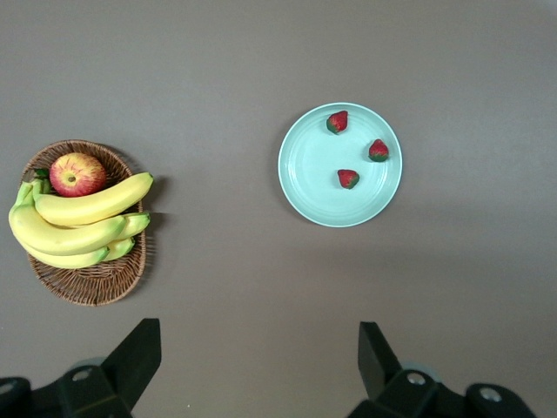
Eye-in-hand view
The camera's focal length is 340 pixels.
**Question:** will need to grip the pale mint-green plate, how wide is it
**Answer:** 0.197 meters

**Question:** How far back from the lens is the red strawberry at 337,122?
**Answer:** 0.526 meters

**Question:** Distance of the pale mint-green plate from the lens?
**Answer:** 0.559 meters

